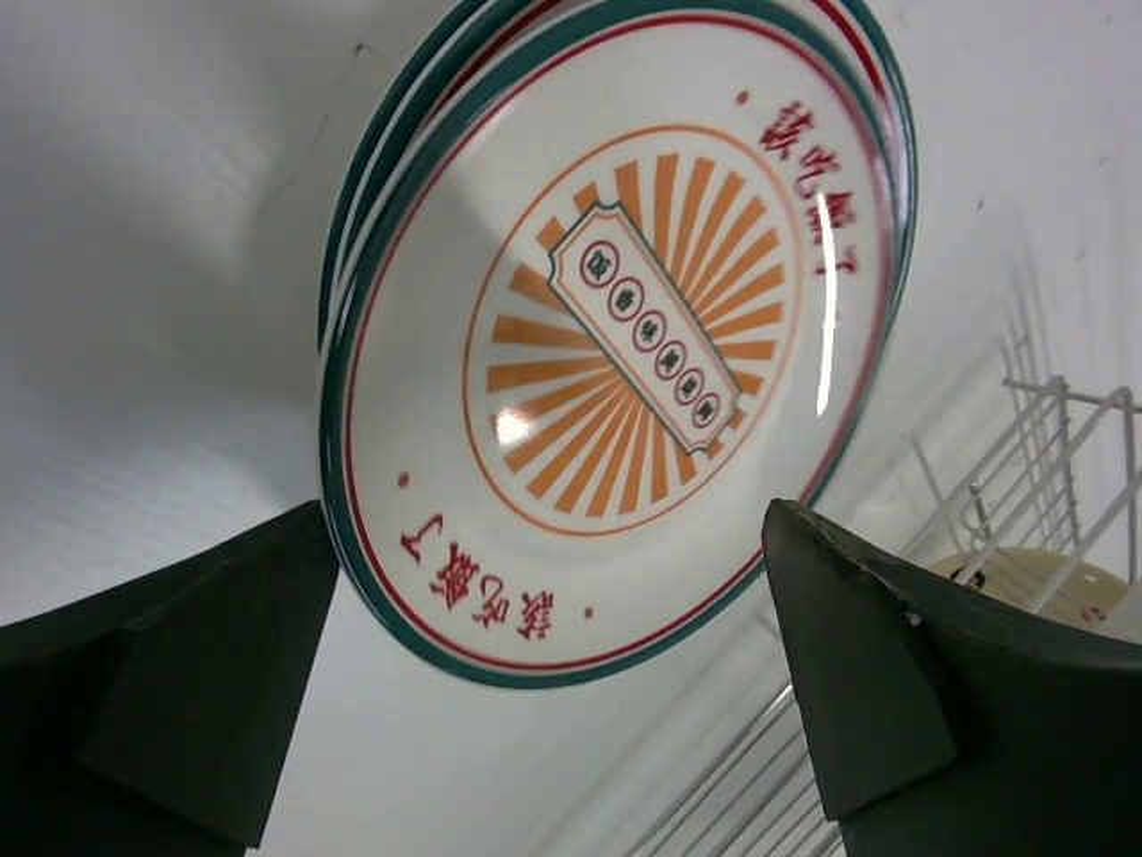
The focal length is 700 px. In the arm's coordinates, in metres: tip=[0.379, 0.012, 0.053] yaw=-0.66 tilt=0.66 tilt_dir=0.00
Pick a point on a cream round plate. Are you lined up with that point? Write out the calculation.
Cream round plate: at (612, 338)
Spot straight below the gripper: (504, 465)
Offset right in the picture: about 0.032 m
Offset up in the picture: about 0.025 m
Picture right, in the arm's axes = (cos(yaw), sin(yaw)) = (cos(-0.66), sin(-0.66)) = (0.790, -0.613)
Picture up, in the arm's axes = (-sin(yaw), cos(yaw)) = (0.613, 0.790)
Move = offset right * picture right + offset up * picture up = 0.032 * (0.790, -0.613) + 0.025 * (0.613, 0.790) = (0.041, 0.000) m
Goal = tip + move = (0.379, 0.012) + (0.041, 0.000) = (0.420, 0.012) m
Length of the move = sqrt(0.041^2 + 0.000^2) = 0.041 m
Lined up (within 0.02 m)? 0.041 >= 0.02, so no
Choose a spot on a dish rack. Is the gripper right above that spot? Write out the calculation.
Dish rack: at (1021, 436)
Spot straight below the gripper: (504, 465)
Offset right in the picture: about 0.309 m
Offset up in the picture: about -0.093 m (measured in the arm's xy plane; from this camera angle, the point appears above the landing spot)
Picture right, in the arm's axes = (cos(yaw), sin(yaw)) = (cos(-0.66), sin(-0.66)) = (0.790, -0.613)
Picture up, in the arm's axes = (-sin(yaw), cos(yaw)) = (0.613, 0.790)
Move = offset right * picture right + offset up * picture up = 0.309 * (0.790, -0.613) + (-0.093) * (0.613, 0.790) = (0.187, -0.263) m
Goal = tip + move = (0.379, 0.012) + (0.187, -0.263) = (0.566, -0.251) m
Length of the move = sqrt(0.187^2 + (-0.263)^2) = 0.323 m
Lined up (within 0.02 m)? 0.323 >= 0.02, so no
